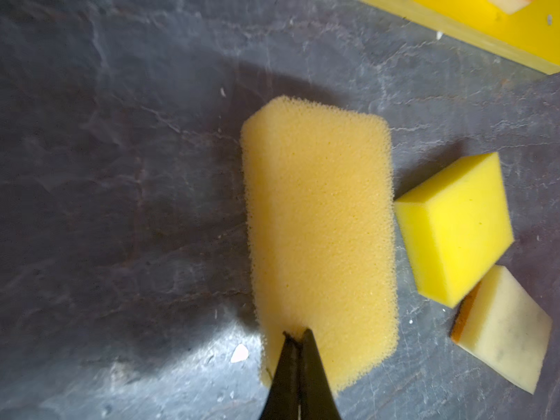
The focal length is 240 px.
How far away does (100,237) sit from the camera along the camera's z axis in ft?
0.332

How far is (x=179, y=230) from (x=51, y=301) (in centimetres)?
4.9

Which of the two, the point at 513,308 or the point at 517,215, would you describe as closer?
the point at 513,308

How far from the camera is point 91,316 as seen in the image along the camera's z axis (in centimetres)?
10.1

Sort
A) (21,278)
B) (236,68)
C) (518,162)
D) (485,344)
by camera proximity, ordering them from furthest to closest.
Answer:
(518,162), (485,344), (236,68), (21,278)

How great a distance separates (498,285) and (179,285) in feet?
0.750

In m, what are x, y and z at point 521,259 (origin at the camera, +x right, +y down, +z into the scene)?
(0.250, 0.048, 0.224)

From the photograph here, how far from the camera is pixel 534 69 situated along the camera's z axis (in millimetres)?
217

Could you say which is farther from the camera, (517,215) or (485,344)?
(517,215)

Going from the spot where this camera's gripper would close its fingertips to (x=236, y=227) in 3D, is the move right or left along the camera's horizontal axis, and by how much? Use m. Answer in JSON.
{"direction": "left", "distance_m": 0.028}

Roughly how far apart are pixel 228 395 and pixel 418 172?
175 millimetres

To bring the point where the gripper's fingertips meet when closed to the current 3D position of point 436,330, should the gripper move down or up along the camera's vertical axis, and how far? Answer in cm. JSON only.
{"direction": "down", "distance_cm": 3.9}

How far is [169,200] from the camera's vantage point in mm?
109

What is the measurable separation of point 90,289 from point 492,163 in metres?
0.241

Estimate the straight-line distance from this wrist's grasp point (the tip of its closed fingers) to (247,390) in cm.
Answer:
5.4

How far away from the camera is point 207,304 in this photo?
0.117 metres

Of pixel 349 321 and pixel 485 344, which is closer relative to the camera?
pixel 349 321

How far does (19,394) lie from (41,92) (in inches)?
4.07

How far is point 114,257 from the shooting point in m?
0.103

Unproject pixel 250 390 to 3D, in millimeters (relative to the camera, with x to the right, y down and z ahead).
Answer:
(-15, 88, 126)

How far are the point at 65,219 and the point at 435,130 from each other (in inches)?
8.63

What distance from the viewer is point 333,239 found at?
103 millimetres

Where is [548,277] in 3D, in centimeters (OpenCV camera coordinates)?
(31.1, 7.3, 24.9)

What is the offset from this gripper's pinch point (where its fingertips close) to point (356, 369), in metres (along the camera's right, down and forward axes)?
(0.028, 0.017, 0.011)

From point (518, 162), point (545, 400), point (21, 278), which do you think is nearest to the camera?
point (21, 278)

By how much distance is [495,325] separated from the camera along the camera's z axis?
0.567 ft

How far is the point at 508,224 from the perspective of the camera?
16.6cm
